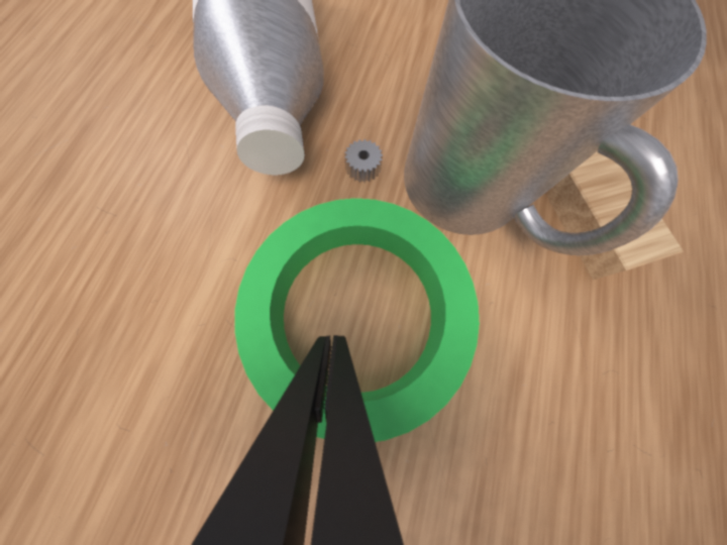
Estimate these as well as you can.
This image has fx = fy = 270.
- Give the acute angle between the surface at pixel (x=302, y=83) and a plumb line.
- approx. 19 deg
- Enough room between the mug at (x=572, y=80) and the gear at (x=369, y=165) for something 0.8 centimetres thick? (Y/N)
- Y
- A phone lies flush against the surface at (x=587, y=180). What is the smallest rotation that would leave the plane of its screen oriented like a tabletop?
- approx. 0 deg
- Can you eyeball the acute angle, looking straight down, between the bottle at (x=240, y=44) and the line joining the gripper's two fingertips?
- approx. 81 deg
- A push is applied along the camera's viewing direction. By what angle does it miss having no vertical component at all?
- approx. 74 deg
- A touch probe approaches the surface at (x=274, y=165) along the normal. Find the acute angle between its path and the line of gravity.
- approx. 90 deg
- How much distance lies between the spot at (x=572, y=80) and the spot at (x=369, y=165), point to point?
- approx. 9.9 centimetres
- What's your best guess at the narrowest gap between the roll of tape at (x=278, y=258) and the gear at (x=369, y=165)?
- approx. 2.5 centimetres
